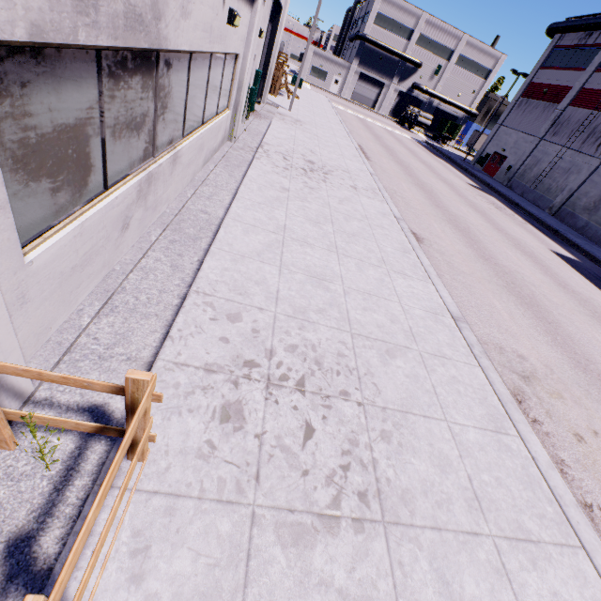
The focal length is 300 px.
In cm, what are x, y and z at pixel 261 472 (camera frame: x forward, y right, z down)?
(279, -36, 160)

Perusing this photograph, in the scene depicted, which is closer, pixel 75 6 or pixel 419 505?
pixel 75 6

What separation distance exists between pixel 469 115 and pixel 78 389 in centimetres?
7450

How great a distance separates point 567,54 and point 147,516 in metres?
47.3

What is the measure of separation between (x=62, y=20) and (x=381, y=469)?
4753 mm

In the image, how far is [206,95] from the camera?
6.74 metres

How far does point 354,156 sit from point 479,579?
1669 centimetres

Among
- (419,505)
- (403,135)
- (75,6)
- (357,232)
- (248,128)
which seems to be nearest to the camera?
(75,6)

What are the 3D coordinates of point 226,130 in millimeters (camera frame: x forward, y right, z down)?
(9828, -2411, -5544)

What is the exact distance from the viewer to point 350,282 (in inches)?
234

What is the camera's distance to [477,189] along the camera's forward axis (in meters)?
25.0

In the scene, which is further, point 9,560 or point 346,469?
point 346,469

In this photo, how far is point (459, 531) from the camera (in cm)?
300

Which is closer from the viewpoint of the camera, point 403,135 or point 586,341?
point 586,341

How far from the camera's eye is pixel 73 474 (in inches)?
95.7

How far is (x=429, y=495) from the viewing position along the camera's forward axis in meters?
3.18

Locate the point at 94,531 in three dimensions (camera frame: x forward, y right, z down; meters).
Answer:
(2.12, -1.46, 1.64)

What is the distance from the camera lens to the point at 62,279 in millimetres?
3072

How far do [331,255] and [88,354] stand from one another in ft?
15.4

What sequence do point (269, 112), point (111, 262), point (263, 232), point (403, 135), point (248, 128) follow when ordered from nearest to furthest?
1. point (111, 262)
2. point (263, 232)
3. point (248, 128)
4. point (269, 112)
5. point (403, 135)

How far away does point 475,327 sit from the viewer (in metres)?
6.89

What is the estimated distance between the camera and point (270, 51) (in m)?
16.6

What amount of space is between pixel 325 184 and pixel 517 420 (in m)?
8.52
